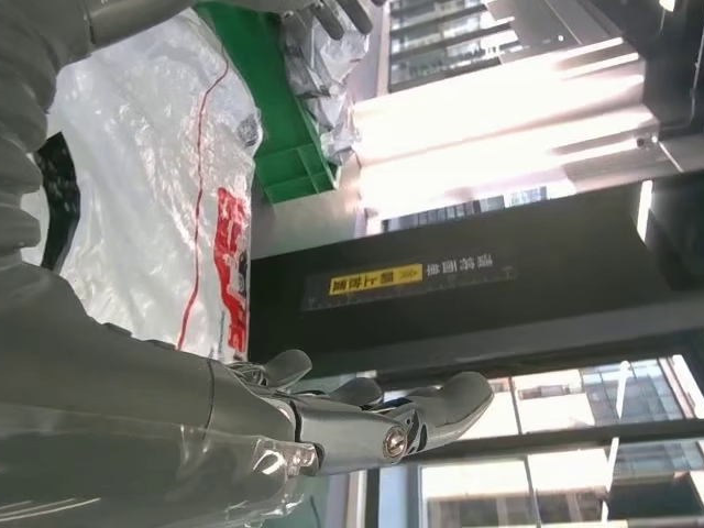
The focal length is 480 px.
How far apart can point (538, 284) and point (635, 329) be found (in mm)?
71

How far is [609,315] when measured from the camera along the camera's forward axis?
0.32m

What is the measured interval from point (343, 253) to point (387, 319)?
0.10 meters

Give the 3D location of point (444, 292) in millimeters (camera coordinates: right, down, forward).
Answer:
(75, 23, 379)

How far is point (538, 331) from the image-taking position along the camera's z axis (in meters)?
0.34

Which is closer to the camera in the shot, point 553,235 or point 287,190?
point 553,235

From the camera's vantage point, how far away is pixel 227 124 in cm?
40.5

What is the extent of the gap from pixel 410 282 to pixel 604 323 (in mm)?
149

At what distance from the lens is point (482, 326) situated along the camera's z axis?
345 millimetres

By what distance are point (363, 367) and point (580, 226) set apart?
0.21 meters

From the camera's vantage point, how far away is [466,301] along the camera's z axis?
365 mm

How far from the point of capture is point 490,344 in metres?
0.35

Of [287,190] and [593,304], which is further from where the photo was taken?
[287,190]

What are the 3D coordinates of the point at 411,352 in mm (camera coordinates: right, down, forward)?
(46, 68, 362)

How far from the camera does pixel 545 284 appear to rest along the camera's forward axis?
0.35 m

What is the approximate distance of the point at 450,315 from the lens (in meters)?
0.36

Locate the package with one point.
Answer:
(157, 165)
